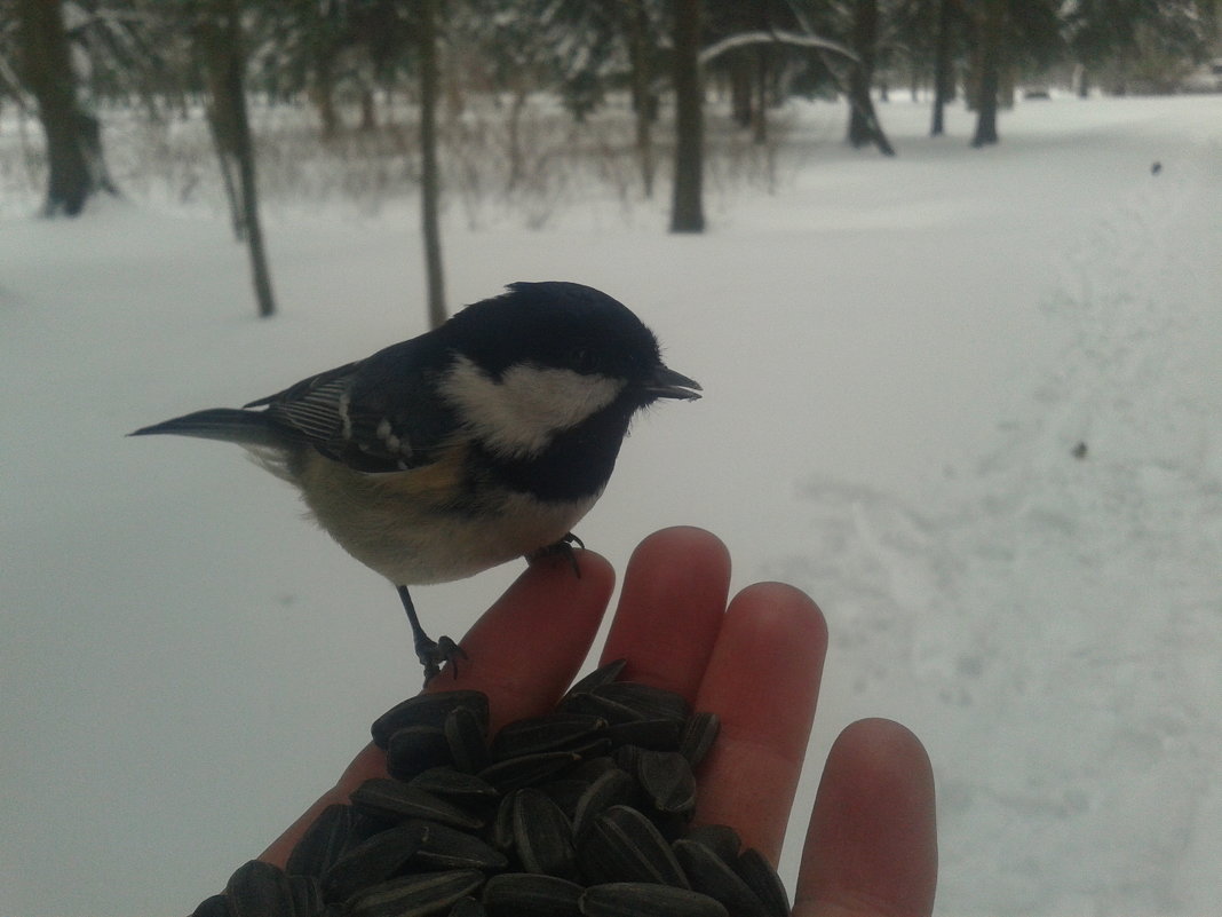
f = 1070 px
(1) Does the bird or the spot at <18, 434> sit farther from the camera? Reply in plain English.
Solution: Comparing how far the bird and the spot at <18, 434> are from the camera, the farther is the spot at <18, 434>.
(2) How much distance separates the camera from the spot at <1074, 657>? Reply in plain English.
Solution: In this image, the depth of the spot at <1074, 657> is roughly 20.0 centimetres.
(3) Does the spot at <136, 519> or the sunflower seed located at <410, 804> sit farther from the camera? Reply in plain English.
Solution: Between the spot at <136, 519> and the sunflower seed located at <410, 804>, the greater distance from the camera belongs to the spot at <136, 519>.
(4) Tell me how far it is between the sunflower seed located at <410, 804> and the bird located at <462, 437>. Reply in plain English.
Solution: The direct distance between the sunflower seed located at <410, 804> and the bird located at <462, 437> works out to 4.6 centimetres.
(5) If I'm looking through this camera, how far away is the spot at <1137, 659>? Reply in plain English.
Solution: The distance from the camera to the spot at <1137, 659> is 19.7 centimetres.
